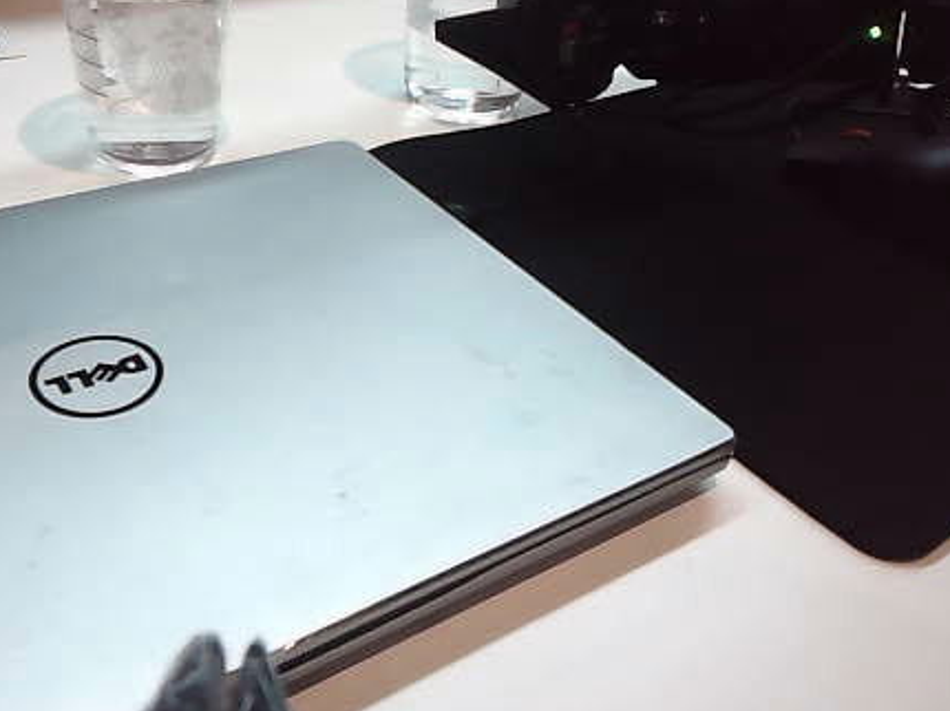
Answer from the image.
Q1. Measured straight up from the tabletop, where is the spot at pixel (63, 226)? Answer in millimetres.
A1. 19 mm.

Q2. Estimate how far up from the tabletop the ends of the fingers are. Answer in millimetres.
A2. 139 mm.

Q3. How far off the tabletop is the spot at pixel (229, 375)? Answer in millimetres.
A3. 20 mm.

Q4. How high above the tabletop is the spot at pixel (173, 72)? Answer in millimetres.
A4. 52 mm.

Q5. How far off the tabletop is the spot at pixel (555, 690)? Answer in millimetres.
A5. 0 mm.

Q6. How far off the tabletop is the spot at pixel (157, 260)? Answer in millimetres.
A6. 20 mm.

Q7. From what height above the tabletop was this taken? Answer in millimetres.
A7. 223 mm.

